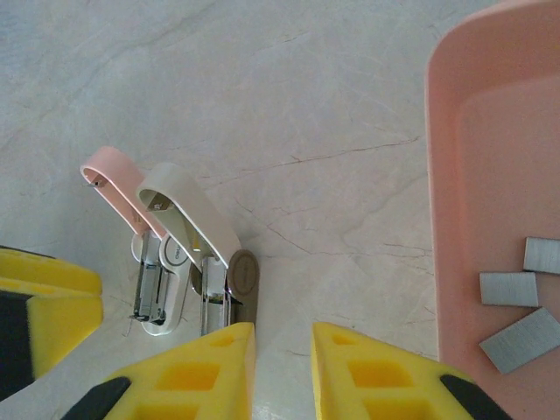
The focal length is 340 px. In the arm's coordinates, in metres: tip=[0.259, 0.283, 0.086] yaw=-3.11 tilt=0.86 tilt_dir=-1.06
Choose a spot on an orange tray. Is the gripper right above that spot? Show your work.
Orange tray: pixel (493, 80)
Spot straight below the gripper: (358, 327)
Gap right in the picture ≈ 0.067 m
Gap up in the picture ≈ 0.097 m
Picture right, in the arm's axes = (cos(yaw), sin(yaw)) = (cos(-3.11), sin(-3.11)) = (-1.000, -0.032)
Picture up, in the arm's axes = (-sin(yaw), cos(yaw)) = (0.032, -1.000)
Move = gap right × picture right + gap up × picture up = 0.067 × (-1.000, -0.032) + 0.097 × (0.032, -1.000) = (-0.064, -0.099) m
New position = tip + move = (0.259, 0.283) + (-0.064, -0.099) = (0.195, 0.184) m
Length of the move = √((-0.064)² + (-0.099)²) = 0.118 m
Lined up (within 0.02 m)? 0.118 ≥ 0.02, so no
